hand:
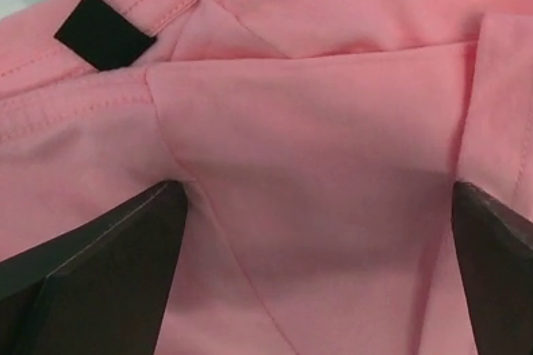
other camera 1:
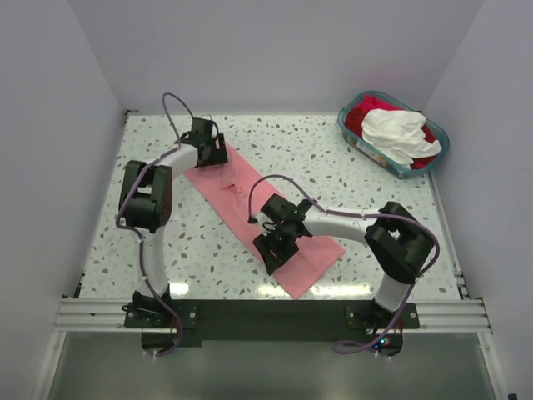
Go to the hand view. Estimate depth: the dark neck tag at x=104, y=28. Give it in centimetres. 14.2 cm
